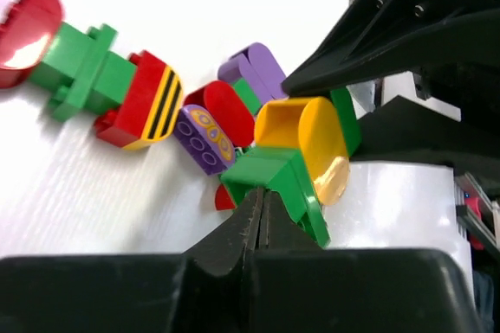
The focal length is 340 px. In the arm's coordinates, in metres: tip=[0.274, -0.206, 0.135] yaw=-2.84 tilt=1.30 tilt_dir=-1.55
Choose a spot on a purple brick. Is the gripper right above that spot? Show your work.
Purple brick: pixel (198, 132)
Spot straight below the gripper: (136, 226)
Offset right in the picture ≈ 0.028 m
Offset up in the picture ≈ 0.071 m
Picture right, in the arm's axes = (cos(yaw), sin(yaw)) = (cos(-2.84), sin(-2.84)) = (-0.955, -0.297)
Picture up, in the arm's axes = (-sin(yaw), cos(yaw)) = (0.297, -0.955)
Move = offset right · picture right + offset up · picture up = 0.028 · (-0.955, -0.297) + 0.071 · (0.297, -0.955) = (-0.006, -0.076) m
Target = tip + move = (0.274, -0.206) + (-0.006, -0.076) = (0.268, -0.282) m
Distance to move = √((-0.006)² + (-0.076)²) = 0.076 m
Lined up (within 0.02 m)? 0.076 ≥ 0.02, so no
